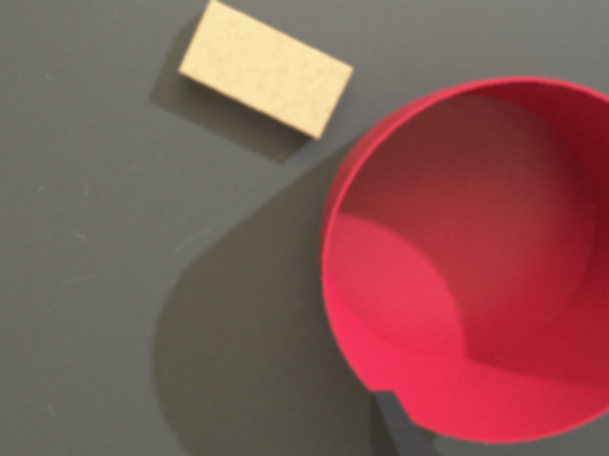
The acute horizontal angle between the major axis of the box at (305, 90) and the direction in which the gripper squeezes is 26°.
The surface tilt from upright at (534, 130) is 89°.
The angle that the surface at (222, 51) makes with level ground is 0°.
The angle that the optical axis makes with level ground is 78°.
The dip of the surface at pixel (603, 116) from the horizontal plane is 87°.
